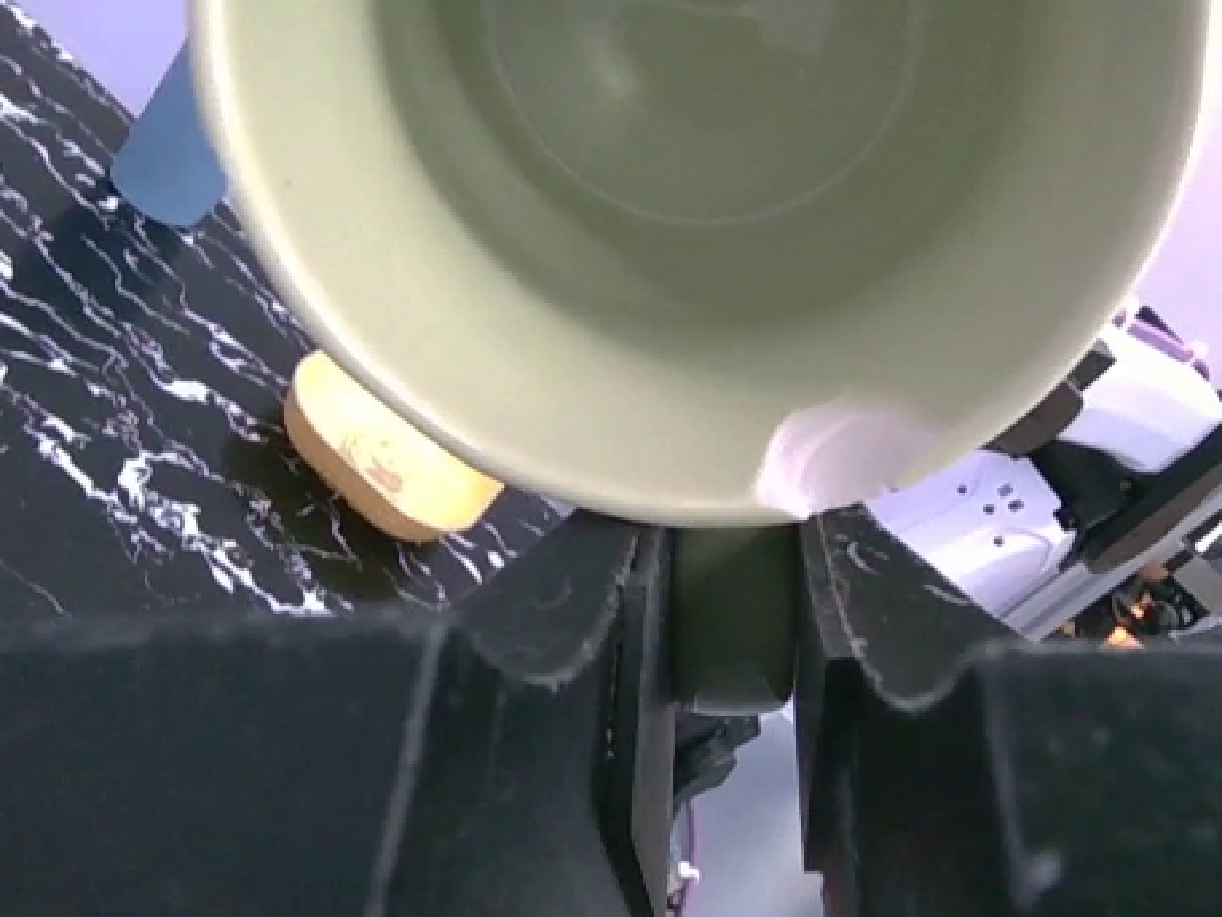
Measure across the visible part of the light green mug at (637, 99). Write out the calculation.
True size ≈ 9.0 cm
Opposite edges: (202, 99), (1199, 99)
Size in pixels = 1199 - 202 = 997 px
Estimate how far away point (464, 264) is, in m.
0.119
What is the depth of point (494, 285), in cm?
12.2
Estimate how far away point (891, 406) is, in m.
0.111
